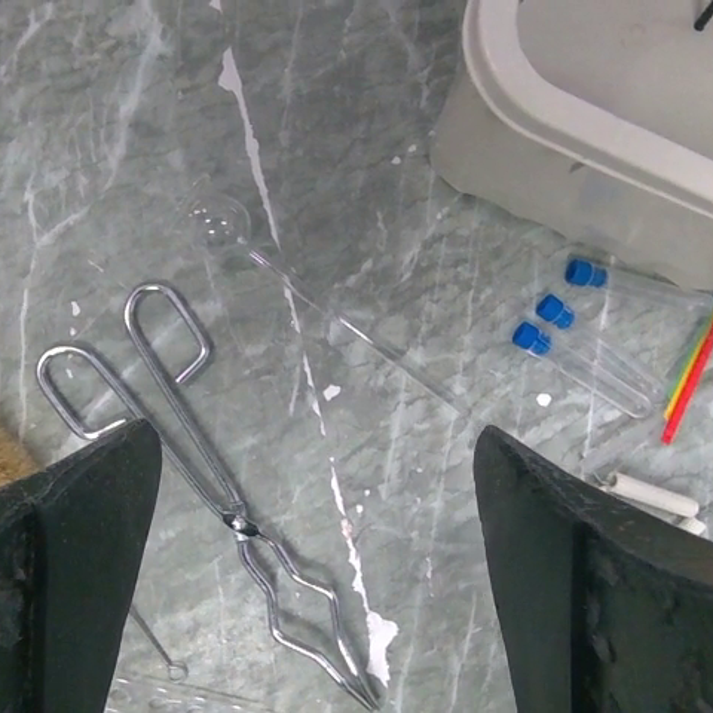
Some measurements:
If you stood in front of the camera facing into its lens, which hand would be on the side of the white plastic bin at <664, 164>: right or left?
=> Left
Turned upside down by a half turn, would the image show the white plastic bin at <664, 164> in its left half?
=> Yes
